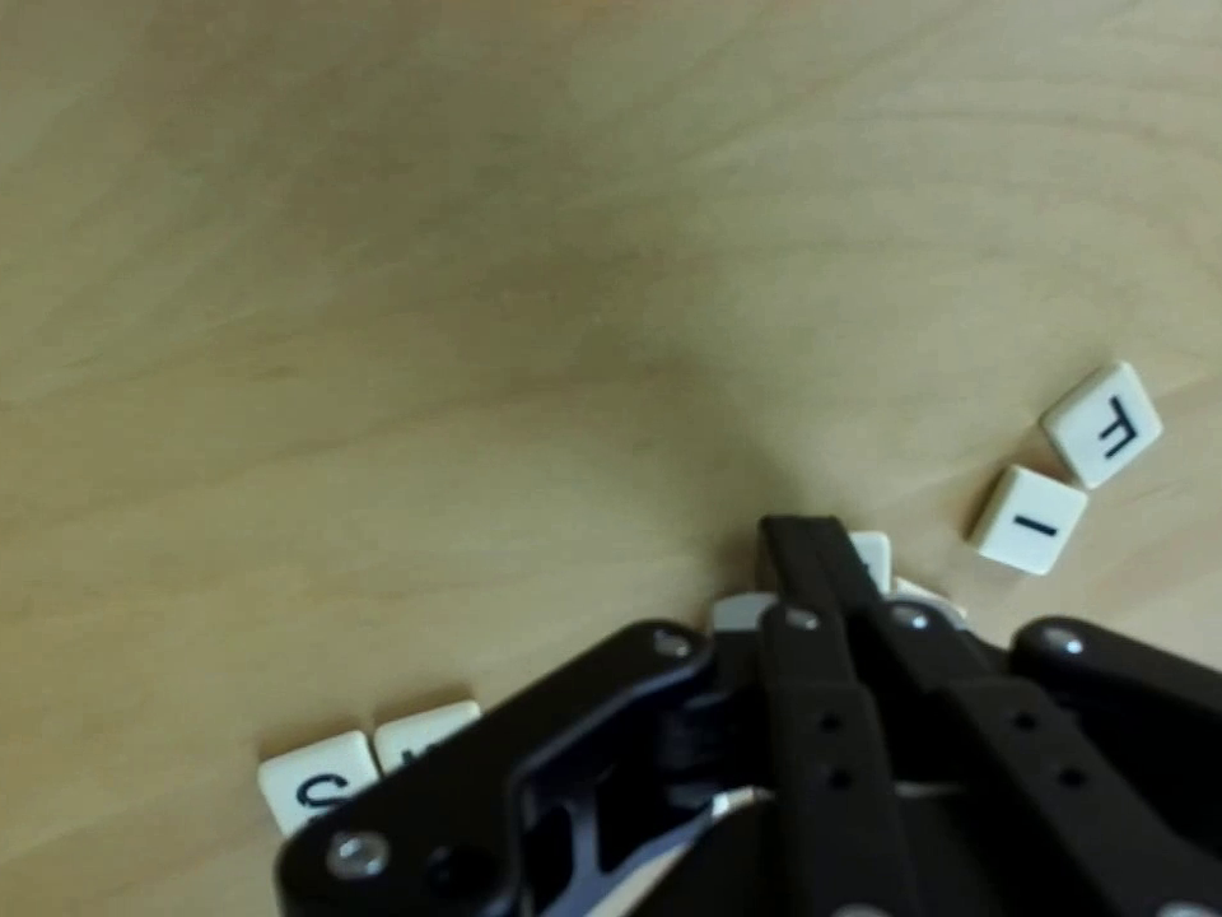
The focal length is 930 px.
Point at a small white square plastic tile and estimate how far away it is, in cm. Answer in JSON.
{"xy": [318, 774], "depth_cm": 16.0}
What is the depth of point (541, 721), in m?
0.105
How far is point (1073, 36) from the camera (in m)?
0.155
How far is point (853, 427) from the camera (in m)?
0.169
